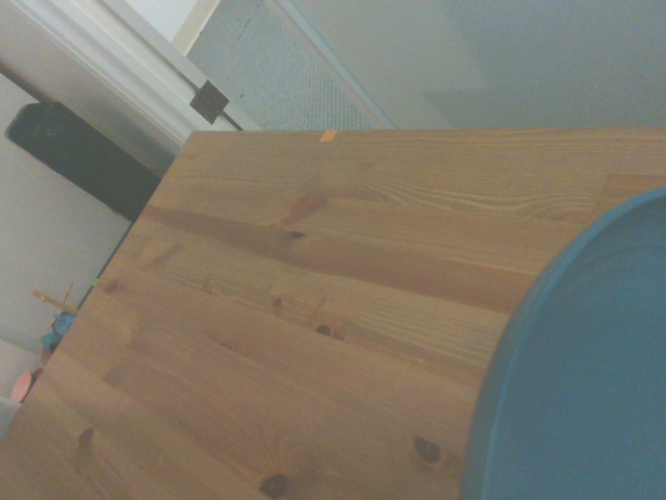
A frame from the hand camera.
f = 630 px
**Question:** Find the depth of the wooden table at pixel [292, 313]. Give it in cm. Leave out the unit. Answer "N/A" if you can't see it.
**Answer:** 60.5

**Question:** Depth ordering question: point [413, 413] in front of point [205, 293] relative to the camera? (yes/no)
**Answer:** yes

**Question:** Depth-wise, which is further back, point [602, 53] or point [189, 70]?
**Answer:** point [189, 70]

